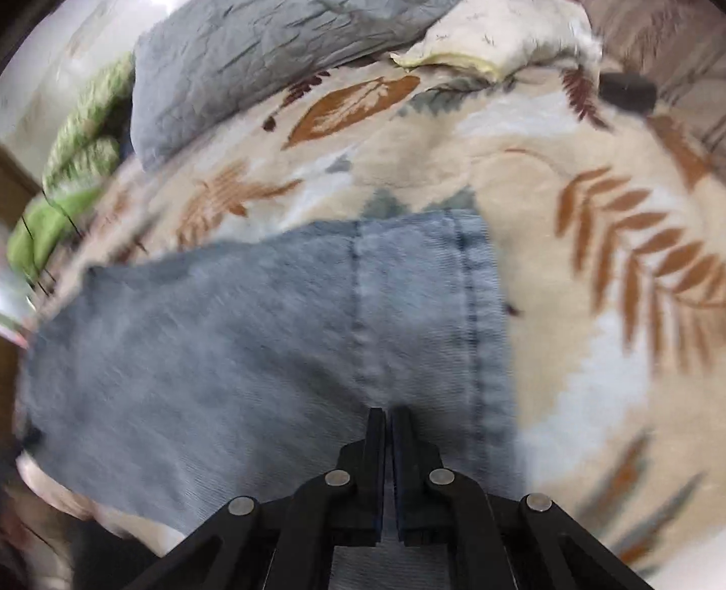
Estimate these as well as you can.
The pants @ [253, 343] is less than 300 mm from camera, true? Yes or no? yes
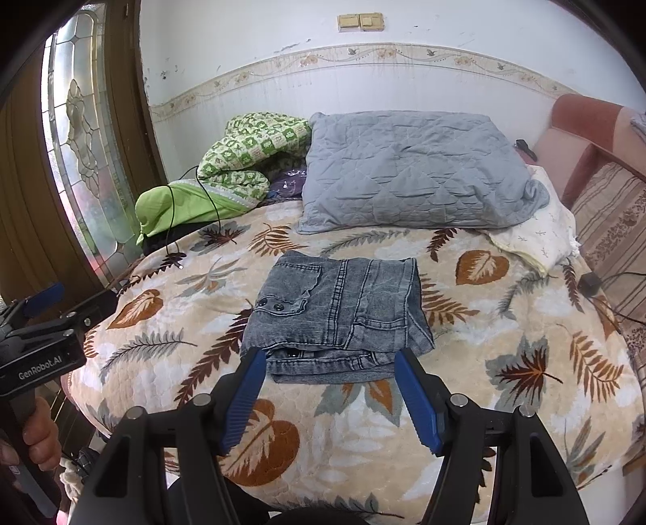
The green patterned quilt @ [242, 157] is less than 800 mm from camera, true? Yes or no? yes
